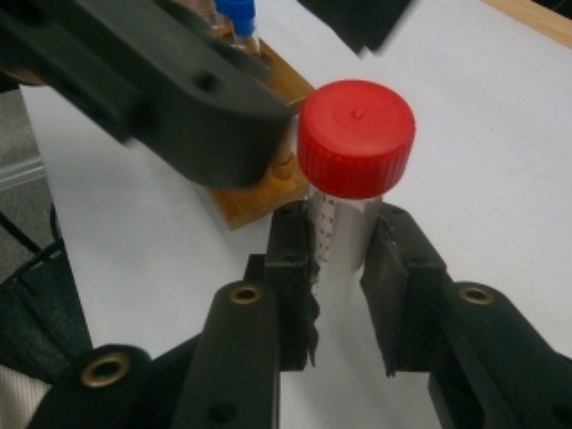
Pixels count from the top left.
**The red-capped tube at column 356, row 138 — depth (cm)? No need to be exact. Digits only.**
5

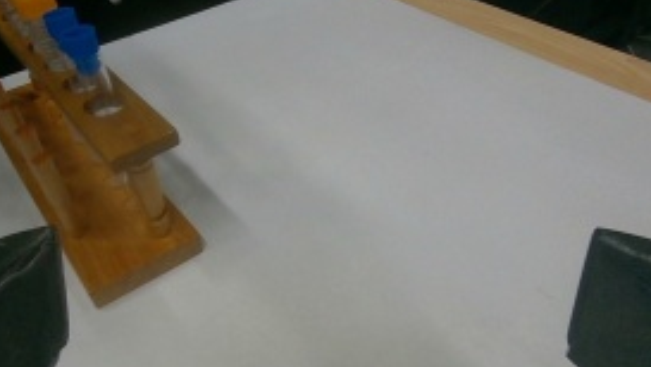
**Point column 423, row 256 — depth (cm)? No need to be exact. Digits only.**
30

